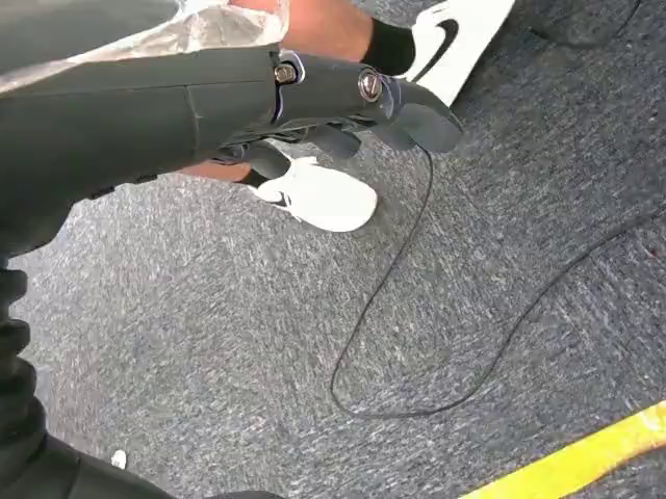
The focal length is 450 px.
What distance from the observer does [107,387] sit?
42.20 inches

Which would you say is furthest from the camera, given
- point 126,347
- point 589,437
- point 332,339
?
point 126,347

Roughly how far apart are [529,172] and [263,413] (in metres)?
0.60

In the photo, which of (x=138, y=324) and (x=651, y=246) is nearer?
(x=651, y=246)

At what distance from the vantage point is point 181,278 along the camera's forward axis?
1.07m

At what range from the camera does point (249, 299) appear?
3.043 ft

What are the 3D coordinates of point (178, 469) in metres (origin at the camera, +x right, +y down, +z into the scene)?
(-0.300, 0.427, 0.862)

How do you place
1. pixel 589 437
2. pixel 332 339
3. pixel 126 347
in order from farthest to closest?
pixel 126 347
pixel 332 339
pixel 589 437

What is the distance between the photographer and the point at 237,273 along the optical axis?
97.3cm

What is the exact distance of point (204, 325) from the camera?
3.185ft

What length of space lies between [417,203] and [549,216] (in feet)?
0.70

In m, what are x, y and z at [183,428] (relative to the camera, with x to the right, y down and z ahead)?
(-0.299, 0.359, 0.892)

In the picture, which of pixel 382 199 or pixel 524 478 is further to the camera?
pixel 382 199

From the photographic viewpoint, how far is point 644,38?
2.229 feet

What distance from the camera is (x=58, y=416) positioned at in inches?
44.80

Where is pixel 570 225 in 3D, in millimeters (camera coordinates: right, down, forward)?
(333, -34, 638)

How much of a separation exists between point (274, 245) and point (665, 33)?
0.74m

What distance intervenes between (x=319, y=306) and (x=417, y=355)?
0.21 metres

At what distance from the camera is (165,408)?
941 mm

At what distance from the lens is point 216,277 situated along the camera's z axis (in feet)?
3.30

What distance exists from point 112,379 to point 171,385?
0.718ft

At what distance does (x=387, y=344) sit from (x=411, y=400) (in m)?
0.10
